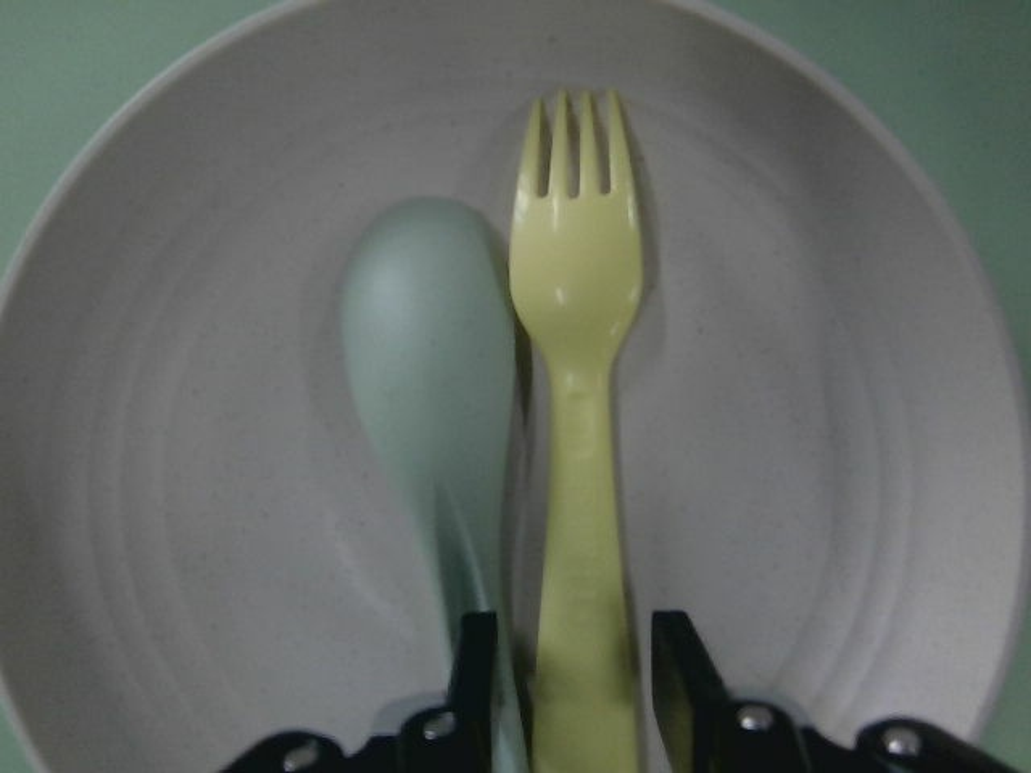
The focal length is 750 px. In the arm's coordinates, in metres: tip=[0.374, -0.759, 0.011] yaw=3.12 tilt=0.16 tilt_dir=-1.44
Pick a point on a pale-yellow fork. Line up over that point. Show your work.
Pale-yellow fork: at (577, 322)
Where the gripper would land: (574, 658)
Gap right in the picture ≈ 0.001 m
Gap up in the picture ≈ 0.071 m
Picture right, in the arm's axes = (cos(yaw), sin(yaw)) = (cos(3.12), sin(3.12)) = (-1.000, 0.022)
Picture up, in the arm's axes = (-sin(yaw), cos(yaw)) = (-0.022, -1.000)
Move = gap right × picture right + gap up × picture up = 0.001 × (-1.000, 0.022) + 0.071 × (-0.022, -1.000) = (-0.003, -0.071) m
New position = tip + move = (0.374, -0.759) + (-0.003, -0.071) = (0.371, -0.830) m
Distance to move = √((-0.003)² + (-0.071)²) = 0.071 m
Lined up before moving (within 0.02 m)? 0.071 ≥ 0.02, so no
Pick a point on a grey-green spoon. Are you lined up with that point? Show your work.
Grey-green spoon: at (427, 371)
Where the gripper would land: (574, 658)
Gap right in the picture ≈ -0.028 m
Gap up in the picture ≈ 0.061 m
Picture right, in the arm's axes = (cos(yaw), sin(yaw)) = (cos(3.12), sin(3.12)) = (-1.000, 0.022)
Picture up, in the arm's axes = (-sin(yaw), cos(yaw)) = (-0.022, -1.000)
Move = gap right × picture right + gap up × picture up = -0.028 × (-1.000, 0.022) + 0.061 × (-0.022, -1.000) = (0.027, -0.062) m
New position = tip + move = (0.374, -0.759) + (0.027, -0.062) = (0.401, -0.821) m
Distance to move = √(0.027² + (-0.062)²) = 0.068 m
Lined up (within 0.02 m)? 0.068 ≥ 0.02, so no
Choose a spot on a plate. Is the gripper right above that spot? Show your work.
Plate: at (838, 403)
Where the gripper would land: (574, 658)
Gap right in the picture ≈ 0.058 m
Gap up in the picture ≈ 0.053 m
Picture right, in the arm's axes = (cos(yaw), sin(yaw)) = (cos(3.12), sin(3.12)) = (-1.000, 0.022)
Picture up, in the arm's axes = (-sin(yaw), cos(yaw)) = (-0.022, -1.000)
Move = gap right × picture right + gap up × picture up = 0.058 × (-1.000, 0.022) + 0.053 × (-0.022, -1.000) = (-0.059, -0.052) m
New position = tip + move = (0.374, -0.759) + (-0.059, -0.052) = (0.315, -0.811) m
Distance to move = √((-0.059)² + (-0.052)²) = 0.079 m
Lined up (within 0.02 m)? 0.079 ≥ 0.02, so no
